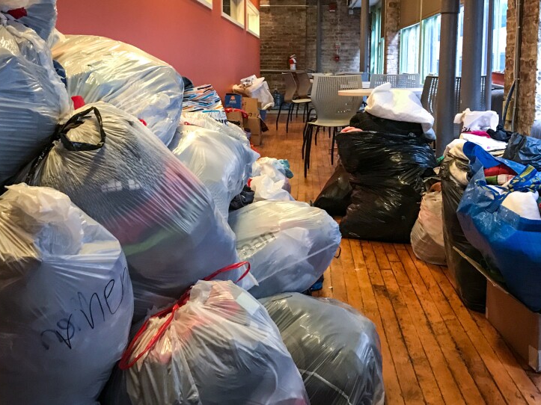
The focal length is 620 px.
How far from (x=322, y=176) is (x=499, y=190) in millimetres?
3099

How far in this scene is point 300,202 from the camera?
7.38ft

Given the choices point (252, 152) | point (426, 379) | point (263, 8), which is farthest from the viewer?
point (263, 8)

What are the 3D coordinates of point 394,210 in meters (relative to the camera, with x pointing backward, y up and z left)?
(-3.23, -0.04, -0.64)

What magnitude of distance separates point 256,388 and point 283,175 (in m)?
2.08

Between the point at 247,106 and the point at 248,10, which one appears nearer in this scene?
the point at 247,106

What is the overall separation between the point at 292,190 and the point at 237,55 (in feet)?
14.1

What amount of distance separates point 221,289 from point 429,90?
4129mm

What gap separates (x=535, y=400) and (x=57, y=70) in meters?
1.56

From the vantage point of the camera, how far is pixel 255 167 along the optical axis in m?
3.07

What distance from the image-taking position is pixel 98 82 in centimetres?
166

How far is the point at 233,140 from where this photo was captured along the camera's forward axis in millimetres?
2123

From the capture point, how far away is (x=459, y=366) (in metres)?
1.98

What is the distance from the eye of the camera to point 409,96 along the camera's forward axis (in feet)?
11.4

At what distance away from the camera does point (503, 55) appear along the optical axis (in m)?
6.15

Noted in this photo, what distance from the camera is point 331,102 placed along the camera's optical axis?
545 centimetres

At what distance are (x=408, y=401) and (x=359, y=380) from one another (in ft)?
1.03

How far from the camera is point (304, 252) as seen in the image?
2.02 meters

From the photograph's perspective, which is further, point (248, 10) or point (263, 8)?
point (263, 8)

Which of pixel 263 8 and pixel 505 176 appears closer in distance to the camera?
pixel 505 176

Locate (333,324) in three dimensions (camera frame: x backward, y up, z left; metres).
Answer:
(-1.63, -0.32, -0.16)

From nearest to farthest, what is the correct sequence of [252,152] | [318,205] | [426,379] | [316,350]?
1. [316,350]
2. [426,379]
3. [252,152]
4. [318,205]

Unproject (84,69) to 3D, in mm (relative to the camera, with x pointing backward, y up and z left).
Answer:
(-1684, 358, 502)
